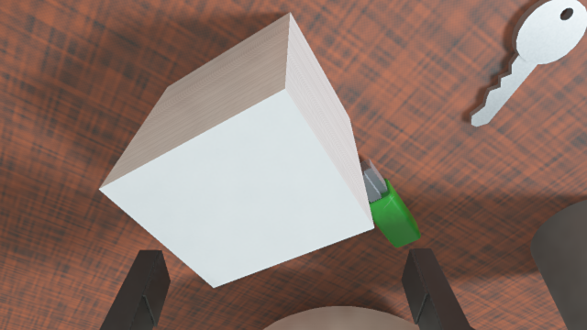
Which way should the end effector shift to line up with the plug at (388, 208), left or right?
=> Right for the plug at (388, 208).
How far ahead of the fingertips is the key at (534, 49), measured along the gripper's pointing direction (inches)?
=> That'd be 1.1 in.
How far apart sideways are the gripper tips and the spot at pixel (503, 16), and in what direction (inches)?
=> My estimate is 2.8 in right.
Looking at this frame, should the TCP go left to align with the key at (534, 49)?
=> No
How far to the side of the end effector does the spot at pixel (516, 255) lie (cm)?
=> 11.9 cm right, more or less.
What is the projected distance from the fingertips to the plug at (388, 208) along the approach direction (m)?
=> I'd say 0.022 m.
